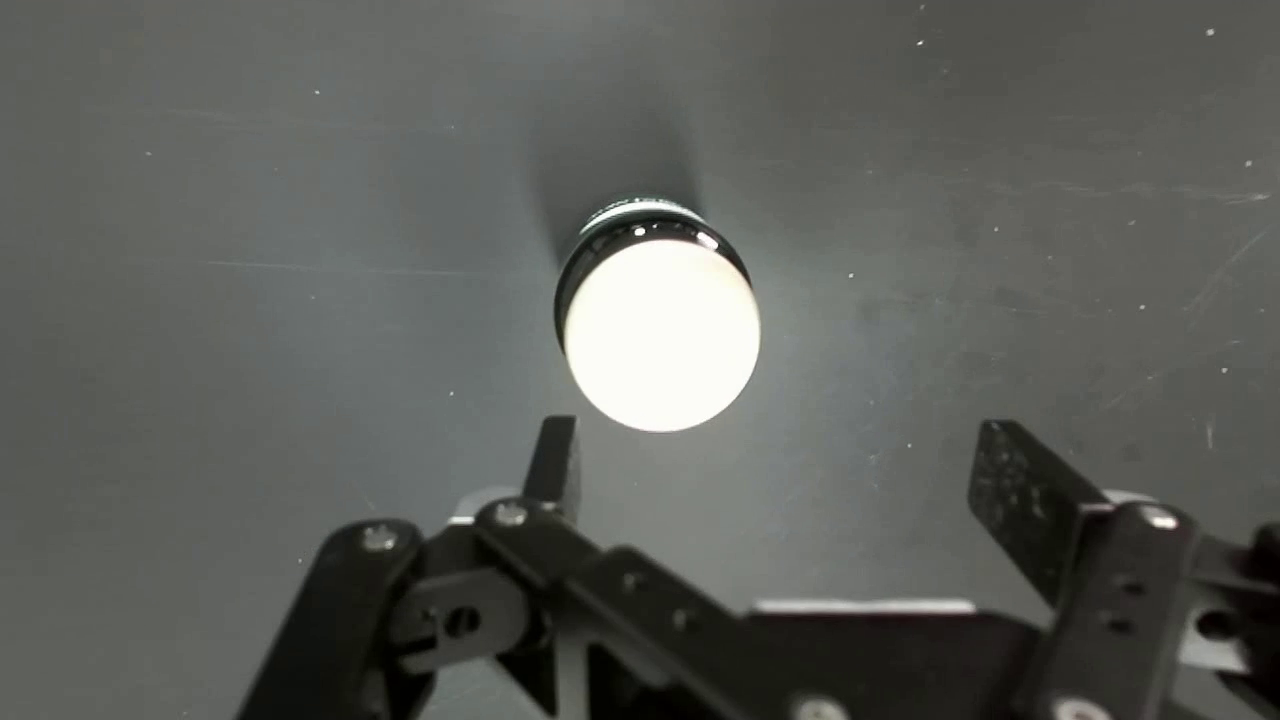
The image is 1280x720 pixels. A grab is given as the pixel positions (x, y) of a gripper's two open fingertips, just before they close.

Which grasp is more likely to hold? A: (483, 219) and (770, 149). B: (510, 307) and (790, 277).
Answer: B

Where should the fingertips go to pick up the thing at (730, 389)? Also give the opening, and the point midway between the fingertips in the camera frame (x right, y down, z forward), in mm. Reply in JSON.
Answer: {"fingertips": [[537, 349], [769, 269]], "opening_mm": 77, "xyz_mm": [3, -17, 231]}

